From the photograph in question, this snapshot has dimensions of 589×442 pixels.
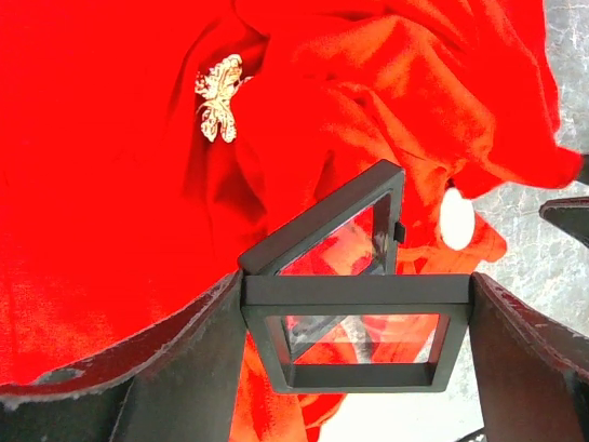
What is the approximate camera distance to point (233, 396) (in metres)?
0.124

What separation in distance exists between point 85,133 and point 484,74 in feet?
0.723

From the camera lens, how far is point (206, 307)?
11.5 centimetres

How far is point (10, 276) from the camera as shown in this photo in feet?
0.675

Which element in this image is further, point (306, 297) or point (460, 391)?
point (460, 391)

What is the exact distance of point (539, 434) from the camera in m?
0.077

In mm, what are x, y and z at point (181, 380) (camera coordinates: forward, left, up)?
(89, 20, -29)

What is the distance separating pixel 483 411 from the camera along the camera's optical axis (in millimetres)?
114

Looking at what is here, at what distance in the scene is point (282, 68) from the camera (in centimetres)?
21.4

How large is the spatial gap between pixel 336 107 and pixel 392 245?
71mm

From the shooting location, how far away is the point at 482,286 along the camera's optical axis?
121 millimetres

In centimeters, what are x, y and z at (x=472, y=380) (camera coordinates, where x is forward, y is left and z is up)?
(36.8, -14.8, -13.3)

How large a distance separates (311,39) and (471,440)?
13.91 inches

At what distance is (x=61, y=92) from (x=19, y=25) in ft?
0.084

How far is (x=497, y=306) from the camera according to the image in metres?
0.105

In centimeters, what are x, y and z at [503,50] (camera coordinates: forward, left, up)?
(26.7, -12.6, 10.4)

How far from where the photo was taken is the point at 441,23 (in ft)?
0.799

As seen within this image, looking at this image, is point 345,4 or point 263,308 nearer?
point 263,308

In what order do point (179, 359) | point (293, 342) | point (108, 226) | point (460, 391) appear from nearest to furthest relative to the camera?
point (179, 359) < point (293, 342) < point (108, 226) < point (460, 391)

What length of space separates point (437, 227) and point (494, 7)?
13.7cm

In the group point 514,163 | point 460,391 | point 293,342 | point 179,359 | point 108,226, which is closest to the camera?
point 179,359

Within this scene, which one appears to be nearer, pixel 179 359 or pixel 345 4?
pixel 179 359

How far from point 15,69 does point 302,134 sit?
4.34 inches
